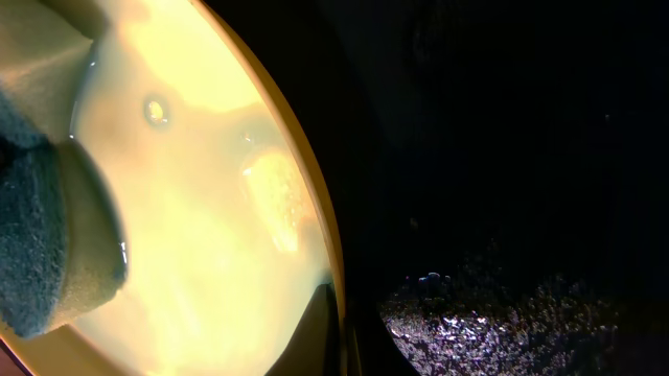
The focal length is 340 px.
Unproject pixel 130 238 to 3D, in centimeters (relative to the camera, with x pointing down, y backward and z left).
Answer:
(2.0, -12.6, 7.6)

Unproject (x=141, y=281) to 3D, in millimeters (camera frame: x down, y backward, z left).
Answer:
(37, -132, 75)

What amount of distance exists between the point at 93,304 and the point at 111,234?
3.2 cm

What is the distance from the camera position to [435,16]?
70 mm

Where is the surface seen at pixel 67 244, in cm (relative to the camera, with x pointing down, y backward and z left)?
(2.0, -11.6, 9.1)

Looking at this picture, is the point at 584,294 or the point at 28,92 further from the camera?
the point at 28,92

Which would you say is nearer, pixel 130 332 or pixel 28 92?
pixel 28 92

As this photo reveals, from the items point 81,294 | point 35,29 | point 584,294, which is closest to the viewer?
point 584,294

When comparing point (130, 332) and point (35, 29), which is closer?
point (35, 29)

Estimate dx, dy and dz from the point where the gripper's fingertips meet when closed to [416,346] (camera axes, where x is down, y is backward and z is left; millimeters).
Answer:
(11, -3, -25)

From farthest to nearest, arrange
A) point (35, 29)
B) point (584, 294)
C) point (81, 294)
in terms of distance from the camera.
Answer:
point (81, 294)
point (35, 29)
point (584, 294)

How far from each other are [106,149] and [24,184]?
2.7cm

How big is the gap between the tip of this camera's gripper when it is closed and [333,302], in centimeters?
1.5

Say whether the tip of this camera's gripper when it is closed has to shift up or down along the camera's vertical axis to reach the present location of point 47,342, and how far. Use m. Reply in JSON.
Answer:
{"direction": "down", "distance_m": 0.039}

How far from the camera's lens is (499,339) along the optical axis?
0.09 metres

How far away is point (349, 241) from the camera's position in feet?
0.31

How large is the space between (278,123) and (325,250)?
0.04 m

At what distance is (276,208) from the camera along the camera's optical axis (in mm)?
95

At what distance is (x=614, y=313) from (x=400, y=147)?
0.197 ft

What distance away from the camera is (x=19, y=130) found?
10.5cm

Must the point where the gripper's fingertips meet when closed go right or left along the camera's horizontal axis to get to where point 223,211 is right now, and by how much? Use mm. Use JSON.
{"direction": "left", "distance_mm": 33}

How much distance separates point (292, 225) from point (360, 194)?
21mm

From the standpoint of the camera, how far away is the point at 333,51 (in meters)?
0.08

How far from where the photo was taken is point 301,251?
0.10m

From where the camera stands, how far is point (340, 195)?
0.295 ft

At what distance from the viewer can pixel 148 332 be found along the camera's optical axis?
5.61 inches
